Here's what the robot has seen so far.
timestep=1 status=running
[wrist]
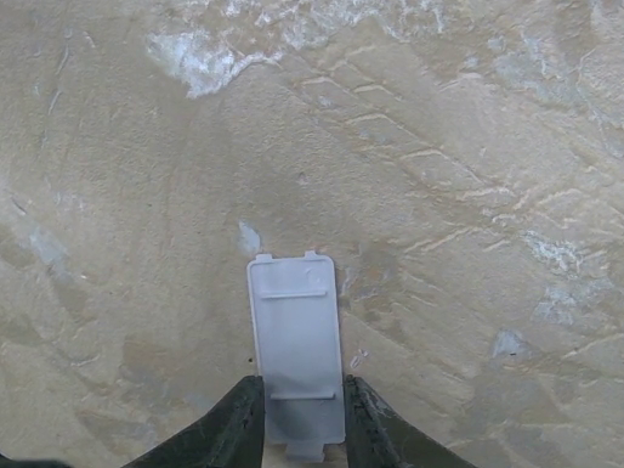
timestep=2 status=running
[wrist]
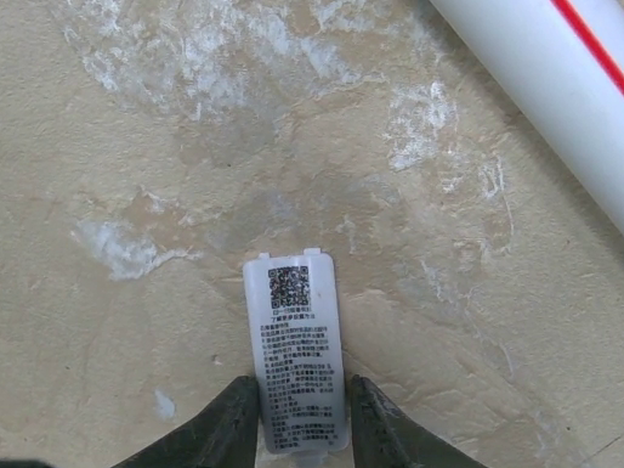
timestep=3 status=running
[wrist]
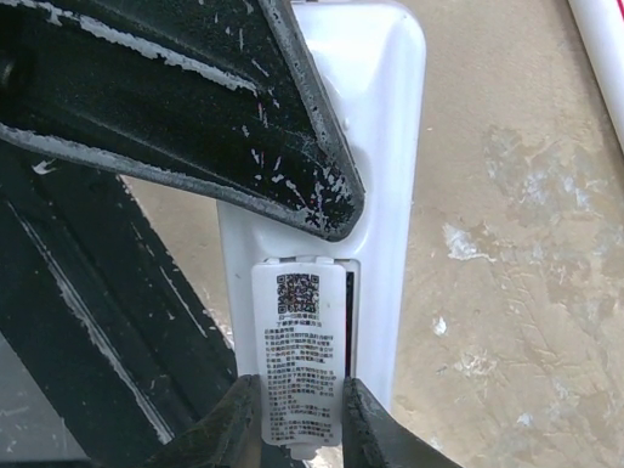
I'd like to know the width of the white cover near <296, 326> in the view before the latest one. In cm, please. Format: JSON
{"answer_cm": 2.4}
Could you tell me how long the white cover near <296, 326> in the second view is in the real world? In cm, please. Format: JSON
{"answer_cm": 5.6}
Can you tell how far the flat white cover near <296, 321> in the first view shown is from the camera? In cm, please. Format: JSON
{"answer_cm": 14.7}
